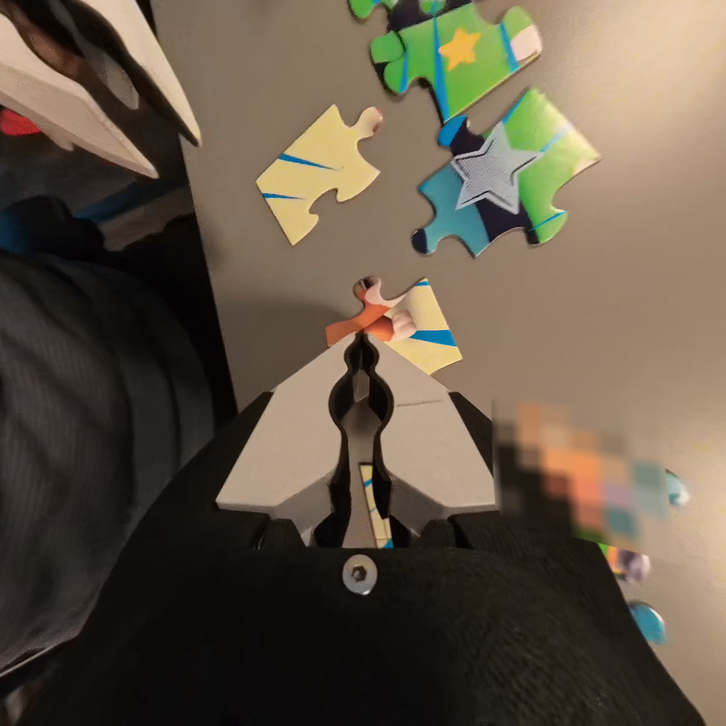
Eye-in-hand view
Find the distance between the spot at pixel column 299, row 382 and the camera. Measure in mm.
The spot at pixel column 299, row 382 appears at a camera distance of 101 millimetres.

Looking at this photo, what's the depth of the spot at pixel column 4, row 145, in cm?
From the viewpoint of this photo, the spot at pixel column 4, row 145 is 130.4 centimetres away.

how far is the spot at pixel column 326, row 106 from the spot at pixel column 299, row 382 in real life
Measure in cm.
From the spot at pixel column 299, row 382 to the spot at pixel column 326, row 106 it is 14.8 centimetres.

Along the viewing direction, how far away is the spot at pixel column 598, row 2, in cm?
From the lens, the spot at pixel column 598, row 2 is about 11.9 centimetres away.

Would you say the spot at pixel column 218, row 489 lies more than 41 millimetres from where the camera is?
Yes

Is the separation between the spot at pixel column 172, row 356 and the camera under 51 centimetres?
Yes

